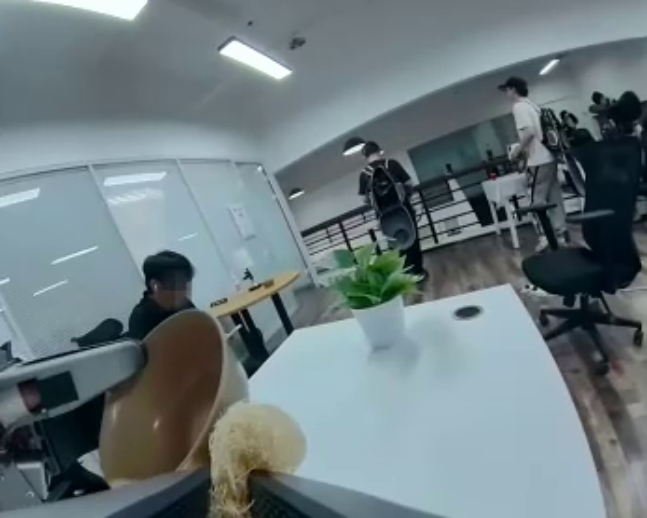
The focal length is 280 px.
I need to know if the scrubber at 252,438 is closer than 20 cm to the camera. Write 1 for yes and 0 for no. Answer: 1
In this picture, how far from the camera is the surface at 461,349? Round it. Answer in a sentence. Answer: In camera coordinates, the surface at 461,349 has a depth of 46 cm.
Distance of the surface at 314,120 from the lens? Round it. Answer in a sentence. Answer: Along the camera's viewing axis, the surface at 314,120 is 417 cm out.
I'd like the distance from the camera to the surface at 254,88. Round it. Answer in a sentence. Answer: The range from the camera to the surface at 254,88 is 376 cm.
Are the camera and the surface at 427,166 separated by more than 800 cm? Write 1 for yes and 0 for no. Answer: 0
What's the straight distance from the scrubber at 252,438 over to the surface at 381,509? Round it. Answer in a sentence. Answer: In the real scene, the scrubber at 252,438 and the surface at 381,509 are separated by 5 cm, point to point.
